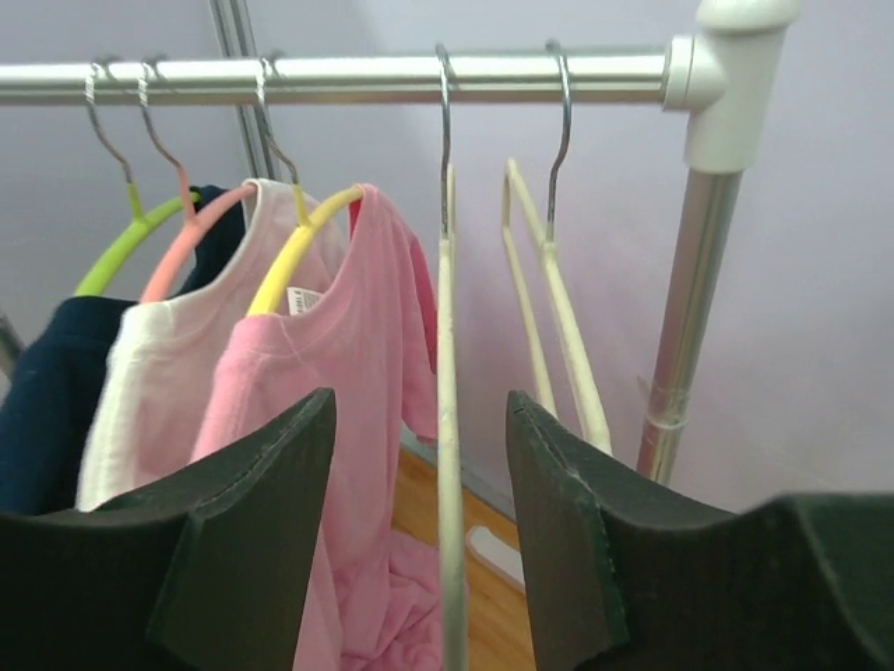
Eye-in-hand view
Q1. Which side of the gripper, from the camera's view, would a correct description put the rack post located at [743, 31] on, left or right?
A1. Right.

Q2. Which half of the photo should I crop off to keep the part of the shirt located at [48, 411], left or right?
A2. Right.

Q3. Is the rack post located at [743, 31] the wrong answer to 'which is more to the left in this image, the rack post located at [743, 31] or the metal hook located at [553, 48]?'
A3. Yes.

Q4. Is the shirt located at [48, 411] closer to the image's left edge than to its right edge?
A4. Yes.

